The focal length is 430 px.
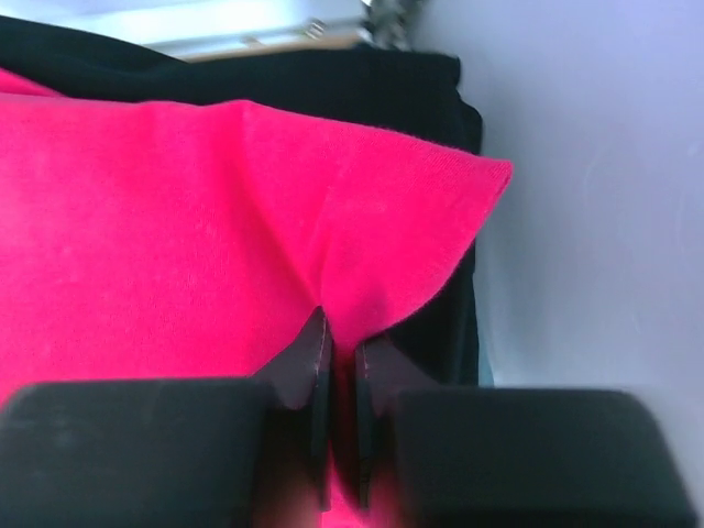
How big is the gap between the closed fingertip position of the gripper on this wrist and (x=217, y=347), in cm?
5.1

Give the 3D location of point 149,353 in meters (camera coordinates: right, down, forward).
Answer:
(-0.080, 0.035, 0.166)

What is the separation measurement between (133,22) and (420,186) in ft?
0.80

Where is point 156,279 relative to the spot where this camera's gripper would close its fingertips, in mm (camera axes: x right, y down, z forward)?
(-72, -12, 14)

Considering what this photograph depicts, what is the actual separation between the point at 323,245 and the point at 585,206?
10.4 cm

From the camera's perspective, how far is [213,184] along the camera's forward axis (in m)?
0.15

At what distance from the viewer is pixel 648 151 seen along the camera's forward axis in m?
0.13

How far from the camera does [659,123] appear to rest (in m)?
0.12

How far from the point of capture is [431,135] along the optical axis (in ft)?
0.66

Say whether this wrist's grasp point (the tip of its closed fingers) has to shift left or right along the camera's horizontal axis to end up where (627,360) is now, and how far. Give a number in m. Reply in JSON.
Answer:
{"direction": "right", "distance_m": 0.104}

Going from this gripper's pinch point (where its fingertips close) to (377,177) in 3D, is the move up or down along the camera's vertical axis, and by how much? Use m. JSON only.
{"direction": "up", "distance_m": 0.043}

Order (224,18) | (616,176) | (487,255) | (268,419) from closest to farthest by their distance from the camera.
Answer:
(268,419), (616,176), (487,255), (224,18)

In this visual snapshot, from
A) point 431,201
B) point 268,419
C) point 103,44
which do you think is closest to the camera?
point 268,419

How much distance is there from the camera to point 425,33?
26.9 centimetres

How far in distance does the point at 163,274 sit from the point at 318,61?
121 mm

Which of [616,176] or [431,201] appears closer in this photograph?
[431,201]

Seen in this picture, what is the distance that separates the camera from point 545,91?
17.0 centimetres

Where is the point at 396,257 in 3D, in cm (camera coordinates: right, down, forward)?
(1.2, -0.2, 12.0)

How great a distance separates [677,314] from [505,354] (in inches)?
4.94

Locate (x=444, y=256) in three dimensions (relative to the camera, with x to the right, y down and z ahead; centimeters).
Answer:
(2.5, -0.2, 11.8)

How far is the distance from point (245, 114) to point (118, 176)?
0.06m

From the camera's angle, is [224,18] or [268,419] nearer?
[268,419]

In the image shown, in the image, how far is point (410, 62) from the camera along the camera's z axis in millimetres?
207

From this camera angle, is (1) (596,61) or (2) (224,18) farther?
(2) (224,18)

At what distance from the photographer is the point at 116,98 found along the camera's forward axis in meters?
0.18

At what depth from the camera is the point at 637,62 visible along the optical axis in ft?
0.42

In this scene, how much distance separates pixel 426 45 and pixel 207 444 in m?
0.29
